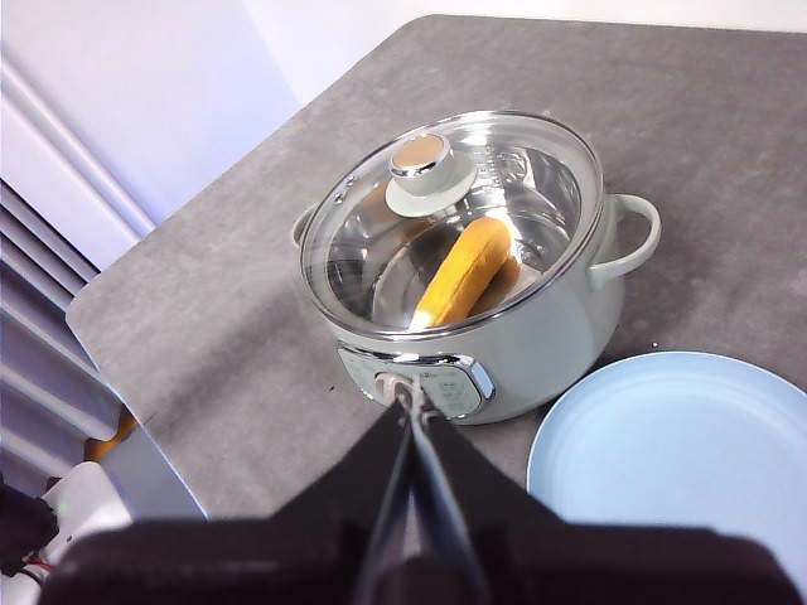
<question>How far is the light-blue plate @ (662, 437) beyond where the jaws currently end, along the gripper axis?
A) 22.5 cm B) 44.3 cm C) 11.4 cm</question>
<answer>A</answer>
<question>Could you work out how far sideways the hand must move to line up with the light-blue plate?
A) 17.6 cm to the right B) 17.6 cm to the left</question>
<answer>A</answer>
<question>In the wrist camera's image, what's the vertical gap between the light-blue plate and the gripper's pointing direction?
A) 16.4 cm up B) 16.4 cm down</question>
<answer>B</answer>
